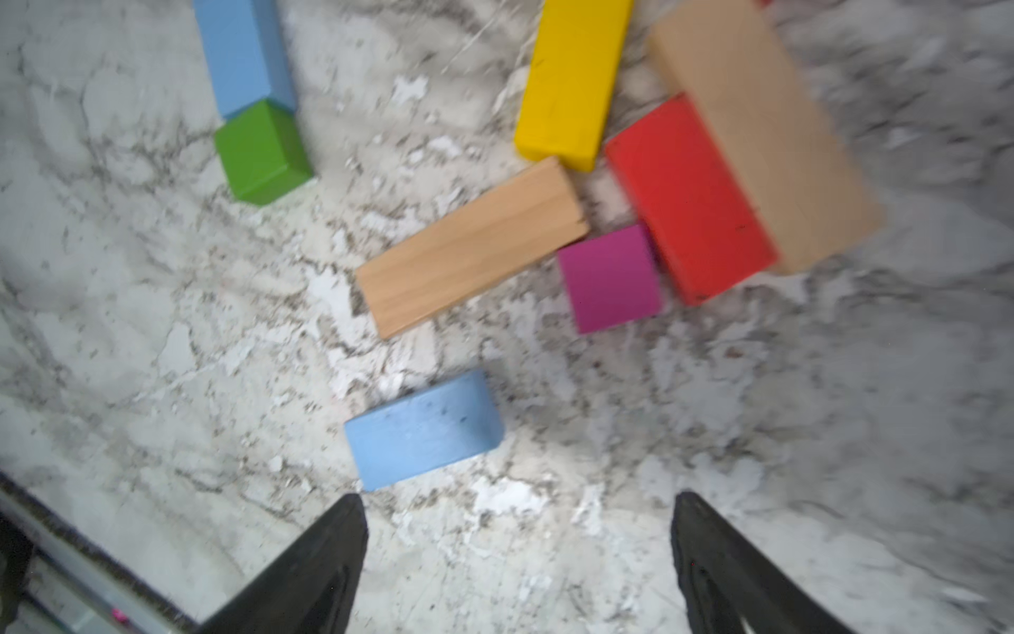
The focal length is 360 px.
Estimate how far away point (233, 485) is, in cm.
17.9
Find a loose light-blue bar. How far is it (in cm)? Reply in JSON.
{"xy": [423, 431], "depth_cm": 14.0}
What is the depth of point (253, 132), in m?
0.15
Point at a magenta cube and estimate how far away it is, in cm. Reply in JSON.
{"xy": [608, 276], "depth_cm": 12.4}
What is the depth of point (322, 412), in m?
0.17
